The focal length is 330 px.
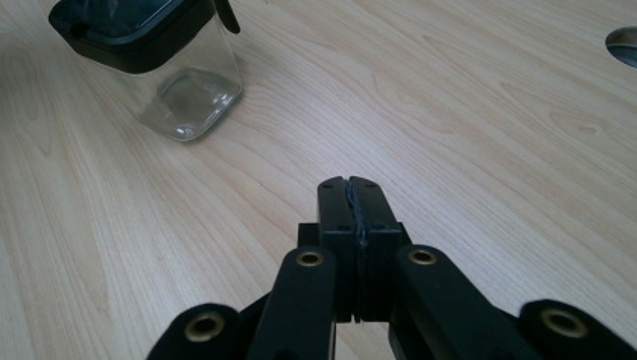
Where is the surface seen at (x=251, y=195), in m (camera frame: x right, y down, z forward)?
(-0.043, 0.010, 0.214)

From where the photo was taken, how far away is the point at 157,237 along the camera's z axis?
0.205m

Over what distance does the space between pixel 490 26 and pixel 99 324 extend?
13.76 inches

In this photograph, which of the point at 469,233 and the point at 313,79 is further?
the point at 313,79

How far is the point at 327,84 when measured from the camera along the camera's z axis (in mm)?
259

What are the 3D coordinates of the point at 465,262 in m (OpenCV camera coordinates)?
(0.080, 0.045, 0.179)

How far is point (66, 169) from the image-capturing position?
9.48 inches

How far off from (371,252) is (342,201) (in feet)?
0.068

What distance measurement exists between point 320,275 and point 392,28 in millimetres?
275

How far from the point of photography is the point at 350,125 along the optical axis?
235 mm

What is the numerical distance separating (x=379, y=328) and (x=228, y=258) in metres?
0.092

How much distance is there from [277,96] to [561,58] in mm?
218

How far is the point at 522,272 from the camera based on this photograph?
17.3cm

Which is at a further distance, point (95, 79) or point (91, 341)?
point (95, 79)

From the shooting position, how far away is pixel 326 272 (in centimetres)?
6.6

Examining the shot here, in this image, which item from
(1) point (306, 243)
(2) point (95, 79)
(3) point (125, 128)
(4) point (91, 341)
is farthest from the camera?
(2) point (95, 79)

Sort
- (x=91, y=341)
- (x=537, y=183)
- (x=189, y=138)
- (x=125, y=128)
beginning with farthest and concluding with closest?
1. (x=125, y=128)
2. (x=189, y=138)
3. (x=537, y=183)
4. (x=91, y=341)

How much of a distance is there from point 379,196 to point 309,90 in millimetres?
180

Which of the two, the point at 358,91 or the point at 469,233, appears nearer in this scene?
the point at 469,233

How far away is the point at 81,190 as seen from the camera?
23.0 centimetres

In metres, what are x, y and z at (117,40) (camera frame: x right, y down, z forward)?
(-0.102, -0.071, 0.166)

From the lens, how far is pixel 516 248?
0.179 m

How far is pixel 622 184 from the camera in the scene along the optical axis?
0.192m
